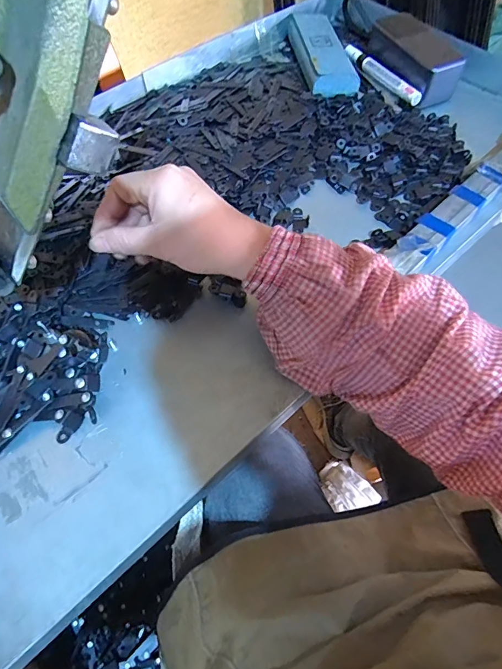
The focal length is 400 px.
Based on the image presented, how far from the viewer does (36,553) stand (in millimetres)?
267

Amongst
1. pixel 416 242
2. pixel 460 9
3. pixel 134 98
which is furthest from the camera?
pixel 460 9

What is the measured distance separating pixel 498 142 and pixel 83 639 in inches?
31.11

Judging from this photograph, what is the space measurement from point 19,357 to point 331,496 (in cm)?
79.2

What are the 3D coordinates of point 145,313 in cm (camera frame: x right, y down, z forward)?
(-9.4, -1.8, 35.6)

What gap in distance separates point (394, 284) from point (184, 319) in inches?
6.98

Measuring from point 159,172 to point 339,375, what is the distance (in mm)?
192

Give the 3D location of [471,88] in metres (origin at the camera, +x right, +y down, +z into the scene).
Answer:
(0.281, -0.313, 0.503)

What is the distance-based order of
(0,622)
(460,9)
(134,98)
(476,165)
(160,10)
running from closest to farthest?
(0,622) < (476,165) < (134,98) < (160,10) < (460,9)

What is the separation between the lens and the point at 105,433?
30.5cm

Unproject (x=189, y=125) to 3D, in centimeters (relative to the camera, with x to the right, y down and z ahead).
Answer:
(-7.1, -23.9, 45.2)

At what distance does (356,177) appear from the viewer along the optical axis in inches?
17.11

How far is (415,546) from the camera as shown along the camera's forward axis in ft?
1.586

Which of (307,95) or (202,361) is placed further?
(307,95)

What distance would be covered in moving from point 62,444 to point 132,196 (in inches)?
7.55

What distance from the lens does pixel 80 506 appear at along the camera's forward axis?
28.1 centimetres

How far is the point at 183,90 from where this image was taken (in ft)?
1.595

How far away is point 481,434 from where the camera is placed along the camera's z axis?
0.264 meters

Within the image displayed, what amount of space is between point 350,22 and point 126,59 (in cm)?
86.5

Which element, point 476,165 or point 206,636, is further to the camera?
point 476,165

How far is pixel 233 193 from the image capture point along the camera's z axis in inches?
16.03

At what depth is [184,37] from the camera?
47.77 inches
